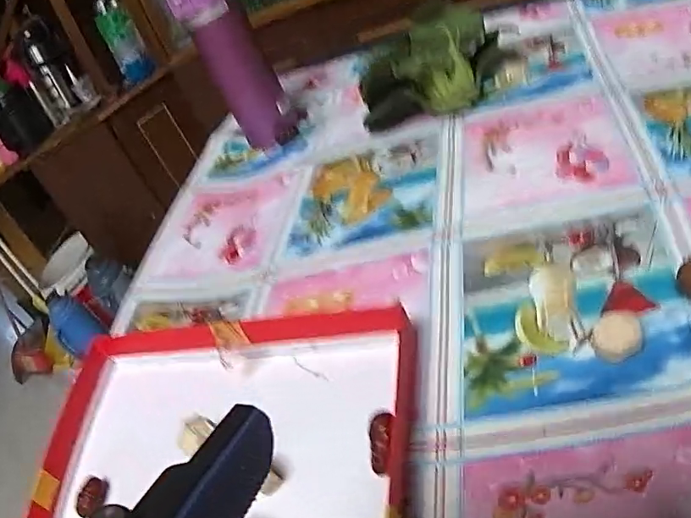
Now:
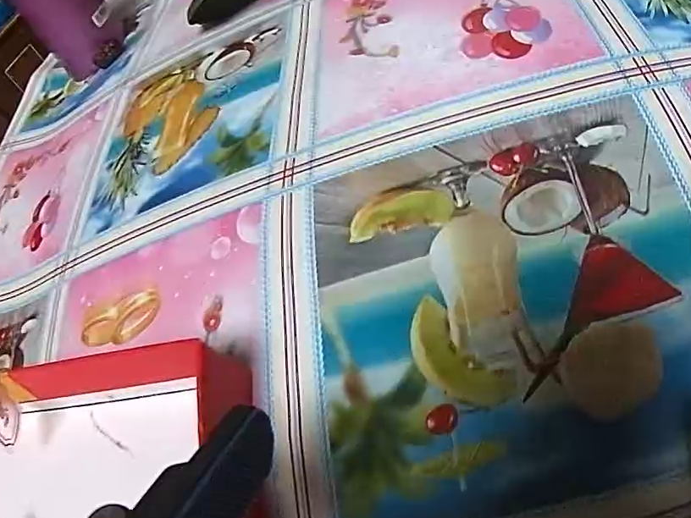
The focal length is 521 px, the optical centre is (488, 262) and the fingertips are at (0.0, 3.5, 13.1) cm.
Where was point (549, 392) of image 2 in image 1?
[586, 350]
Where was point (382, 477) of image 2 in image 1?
[491, 388]
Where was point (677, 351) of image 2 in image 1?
[655, 335]
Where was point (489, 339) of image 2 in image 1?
[557, 324]
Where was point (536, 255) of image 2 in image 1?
[586, 285]
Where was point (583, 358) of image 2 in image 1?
[604, 334]
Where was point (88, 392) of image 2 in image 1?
[305, 338]
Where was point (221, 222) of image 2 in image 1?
[400, 258]
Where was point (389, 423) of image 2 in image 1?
[499, 362]
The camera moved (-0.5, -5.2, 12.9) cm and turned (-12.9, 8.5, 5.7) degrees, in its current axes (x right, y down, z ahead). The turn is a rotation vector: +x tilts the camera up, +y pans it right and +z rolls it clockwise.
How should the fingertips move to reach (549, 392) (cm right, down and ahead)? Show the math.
Match in image 1: (586, 350)
Lens distortion: small
With the camera's turn undone = (586, 350) rotated by (12.9, -8.5, -5.7) degrees = (509, 225)
Shift in y = 225 - 392 = -167 px
Pixels from centre = 225 - 262 = -37 px
Depth = (focal length * move down - pixels from centre * move ahead) / shift = (521 * (-5.2) - (-37) * 12.9) / (-167) = (-2709.2 - (-477.3)) / (-167) = -2231.9 / (-167) = 13.4 cm
Right of the camera = (x - centre x) * depth / focal length = (549 - 488) * 13.4 / 521 = 1.6 cm
Down from the camera = (y - centre y) * depth / focal length = (392 - 262) * 13.4 / 521 = 3.3 cm
Offset = (right, down, depth) - fingertips = (1.6, 3.3, 13.4) - (0.0, 3.5, 13.1) = (1.6, -0.2, 0.3) cm
Between the fingers? yes
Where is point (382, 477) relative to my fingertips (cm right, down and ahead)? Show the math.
Match in image 1: (491, 388)
Lens distortion: significant, but it mostly cancels in the depth
With the camera's turn undone = (491, 388) rotated by (12.9, -8.5, -5.7) degrees = (421, 272)
Shift in y = 272 - 477 = -205 px
Pixels from centre = 272 - 262 = 10 px
Depth = (focal length * move down - pixels from centre * move ahead) / shift = (521 * (-5.2) - 10 * 12.9) / (-205) = (-2709.2 - 129) / (-205) = -2838.2 / (-205) = 13.8 cm
Right of the camera ≈ -3.1 cm
Down from the camera ≈ 6.2 cm
Offset = (right, down, depth) - fingertips = (-3.1, 6.2, 13.8) - (0.0, 3.5, 13.1) = (-3.1, 2.7, 0.7) cm
Between the fingers? no
